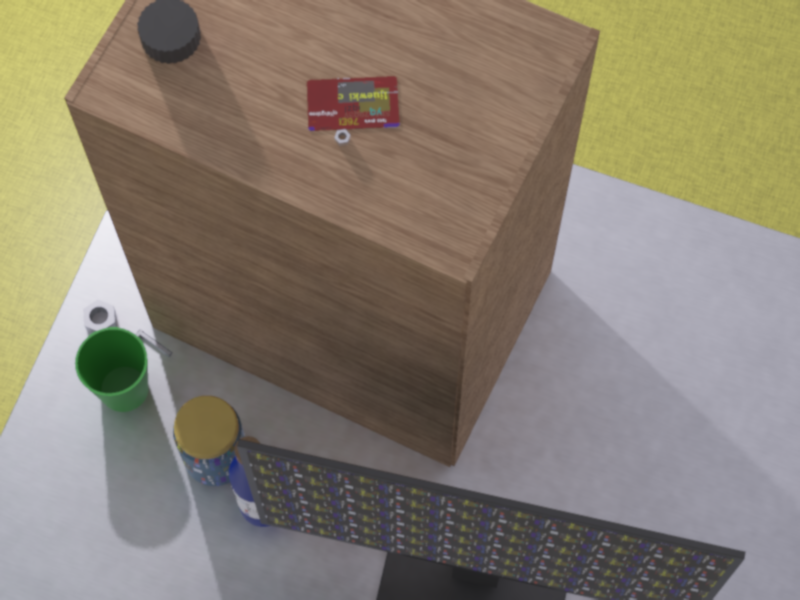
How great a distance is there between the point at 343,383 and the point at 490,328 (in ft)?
0.792

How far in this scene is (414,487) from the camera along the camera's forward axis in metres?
1.731

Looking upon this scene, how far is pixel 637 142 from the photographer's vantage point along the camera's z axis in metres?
3.025

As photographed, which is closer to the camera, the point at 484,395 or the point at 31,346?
the point at 484,395

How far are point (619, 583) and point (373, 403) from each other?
369mm

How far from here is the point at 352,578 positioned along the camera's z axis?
83.44 inches

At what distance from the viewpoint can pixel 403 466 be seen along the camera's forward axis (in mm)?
2170

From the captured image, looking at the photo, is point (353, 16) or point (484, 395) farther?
point (484, 395)

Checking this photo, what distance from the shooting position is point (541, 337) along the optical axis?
7.317ft

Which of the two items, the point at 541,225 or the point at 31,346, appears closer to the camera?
the point at 541,225

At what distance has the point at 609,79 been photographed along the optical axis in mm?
3069

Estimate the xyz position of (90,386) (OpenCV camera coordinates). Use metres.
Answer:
(-0.375, 0.105, 2.139)

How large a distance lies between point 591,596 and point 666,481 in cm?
23.5

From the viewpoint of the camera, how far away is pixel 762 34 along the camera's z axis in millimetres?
3100

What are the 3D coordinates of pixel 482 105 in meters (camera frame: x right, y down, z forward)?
(0.078, -0.184, 1.666)

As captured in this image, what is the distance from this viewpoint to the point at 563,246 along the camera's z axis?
2.275 meters

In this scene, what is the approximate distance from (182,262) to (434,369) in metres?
0.308
